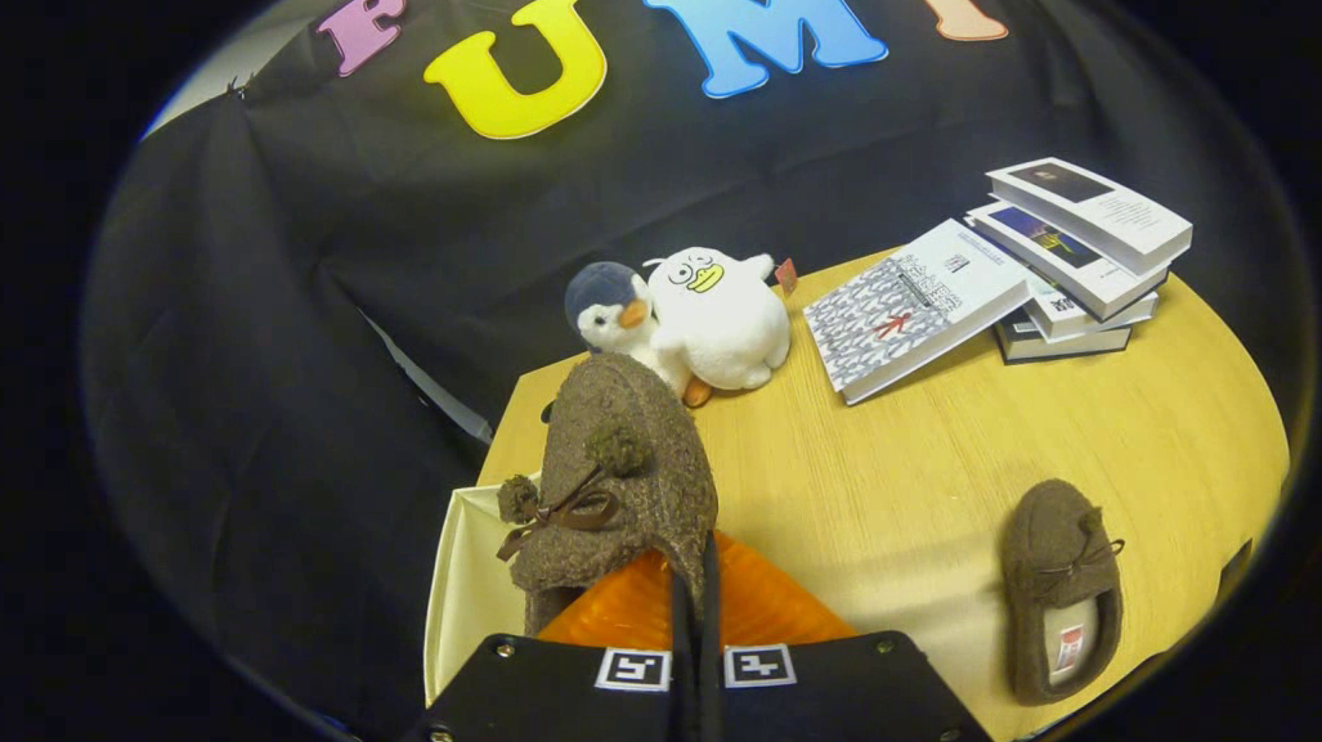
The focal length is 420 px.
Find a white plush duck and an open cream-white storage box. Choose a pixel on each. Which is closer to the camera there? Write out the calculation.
White plush duck: at (720, 318), depth ≈ 46.3 cm
Open cream-white storage box: at (462, 588), depth ≈ 25.4 cm
Comparison: 25.4 < 46.3
Answer: open cream-white storage box
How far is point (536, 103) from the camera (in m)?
0.555
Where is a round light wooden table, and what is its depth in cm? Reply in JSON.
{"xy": [890, 472], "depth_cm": 35.9}
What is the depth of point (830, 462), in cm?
39.8
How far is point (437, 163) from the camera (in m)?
0.596
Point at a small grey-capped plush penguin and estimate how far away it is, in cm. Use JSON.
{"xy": [606, 305], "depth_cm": 43.7}
